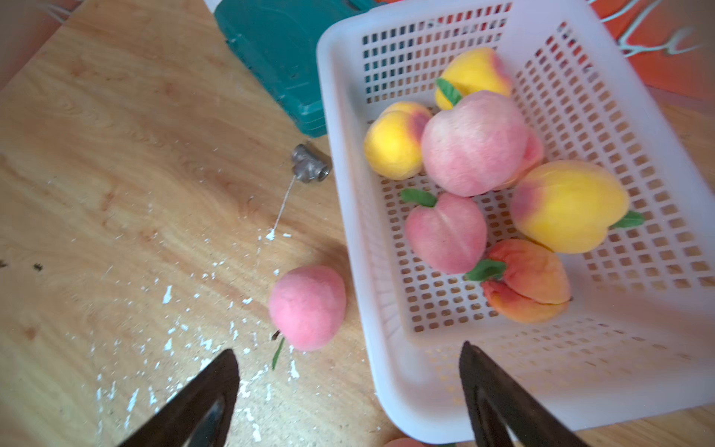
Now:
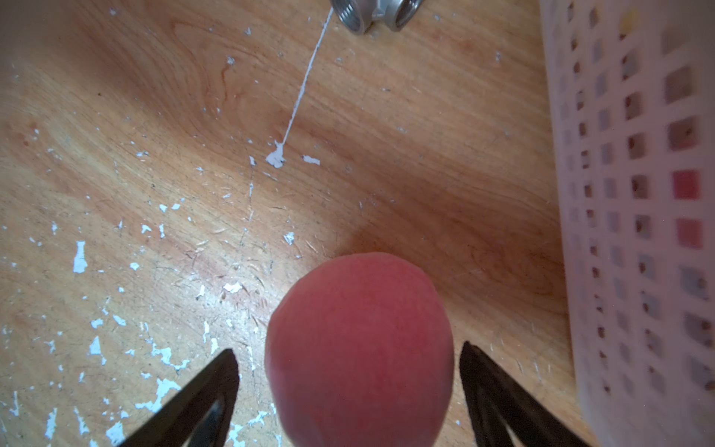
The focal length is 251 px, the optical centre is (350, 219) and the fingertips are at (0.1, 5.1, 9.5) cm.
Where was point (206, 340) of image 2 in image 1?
[231, 332]
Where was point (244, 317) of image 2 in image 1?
[252, 316]
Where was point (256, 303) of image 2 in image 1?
[259, 307]
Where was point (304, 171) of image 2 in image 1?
[283, 240]
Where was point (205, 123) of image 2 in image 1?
[238, 223]
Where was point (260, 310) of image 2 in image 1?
[261, 311]
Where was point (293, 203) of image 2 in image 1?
[278, 255]
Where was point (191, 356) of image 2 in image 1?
[222, 343]
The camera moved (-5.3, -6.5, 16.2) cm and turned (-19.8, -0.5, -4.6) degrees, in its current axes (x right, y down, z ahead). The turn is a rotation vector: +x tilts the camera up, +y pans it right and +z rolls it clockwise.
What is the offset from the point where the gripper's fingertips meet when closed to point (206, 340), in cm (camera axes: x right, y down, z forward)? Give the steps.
In image 1: (231, 332)
Lens distortion: small
Without the rotation = (231, 332) rotated by (19.8, 0.5, 4.6) degrees = (238, 230)
Disparity in y = 230 - 340 = -110 px
Pixels from centre = 230 - 219 = 11 px
Depth = (focal length * move down - pixels from centre * move ahead) / disparity = (251 * (-6.5) - 11 * 16.2) / (-110) = (-1631.5 - 178.2) / (-110) = -1809.7 / (-110) = 16.5 cm
Right of the camera: about -9.5 cm
Down from the camera: about 7.4 cm
From the fingertips = (right, down, depth) - fingertips = (-9.5, 7.4, 16.5) - (0.1, 5.1, 9.5) = (-9.6, 2.3, 7.0) cm
Is that point where the fingertips would close? no
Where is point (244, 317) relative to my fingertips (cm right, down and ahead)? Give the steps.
In image 1: (252, 316)
Lens distortion: small
Without the rotation = (252, 316) rotated by (19.8, 0.5, 4.6) degrees = (257, 217)
Disparity in y = 217 - 317 = -100 px
Pixels from centre = 217 - 219 = -2 px
Depth = (focal length * move down - pixels from centre * move ahead) / disparity = (251 * (-6.5) - (-2) * 16.2) / (-100) = (-1631.5 - (-32.4)) / (-100) = -1599.1 / (-100) = 16.0 cm
Right of the camera: about -6.8 cm
Down from the camera: about 5.8 cm
From the fingertips = (right, down, depth) - fingertips = (-6.8, 5.8, 16.0) - (0.1, 5.1, 9.5) = (-6.9, 0.7, 6.5) cm
Is that point where the fingertips would close? no
